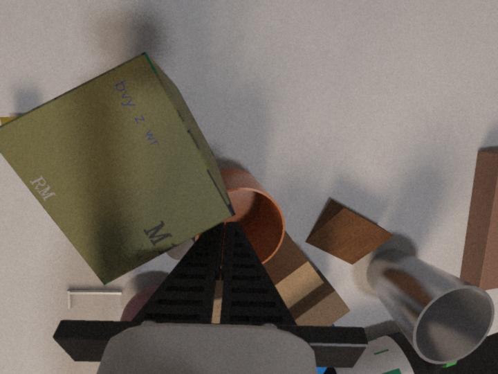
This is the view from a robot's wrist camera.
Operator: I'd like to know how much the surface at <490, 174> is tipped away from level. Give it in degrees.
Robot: 90 deg.
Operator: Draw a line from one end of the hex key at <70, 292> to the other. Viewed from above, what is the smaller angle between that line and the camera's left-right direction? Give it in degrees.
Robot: 7 deg.
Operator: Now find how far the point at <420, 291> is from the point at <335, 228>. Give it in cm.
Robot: 9.4cm.
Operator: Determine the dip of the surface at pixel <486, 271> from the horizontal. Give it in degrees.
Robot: 1 deg.
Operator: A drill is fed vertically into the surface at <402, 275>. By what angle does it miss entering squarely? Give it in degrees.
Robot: 83 deg.
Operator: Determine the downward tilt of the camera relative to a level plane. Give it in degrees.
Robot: 72 deg.
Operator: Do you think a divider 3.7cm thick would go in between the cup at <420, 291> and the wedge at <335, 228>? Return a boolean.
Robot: False
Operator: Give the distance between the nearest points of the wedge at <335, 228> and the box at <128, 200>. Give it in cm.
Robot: 13.8cm.
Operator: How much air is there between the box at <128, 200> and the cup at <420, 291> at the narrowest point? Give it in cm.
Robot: 21.6cm.
